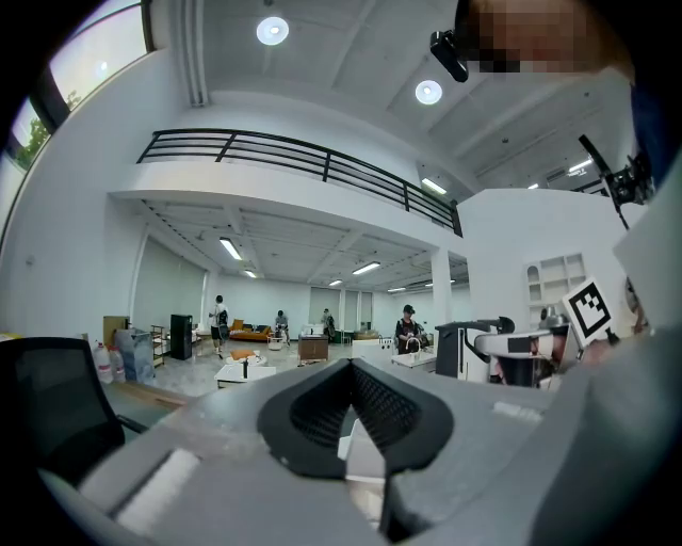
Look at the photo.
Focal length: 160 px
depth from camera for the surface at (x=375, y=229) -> Looks like 86.1 in.
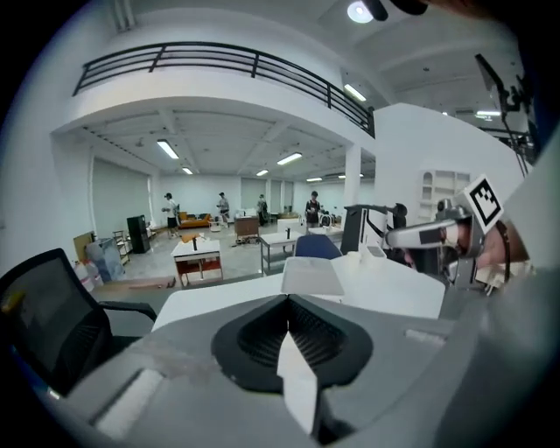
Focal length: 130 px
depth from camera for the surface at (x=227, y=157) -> Looks like 144.4 in.
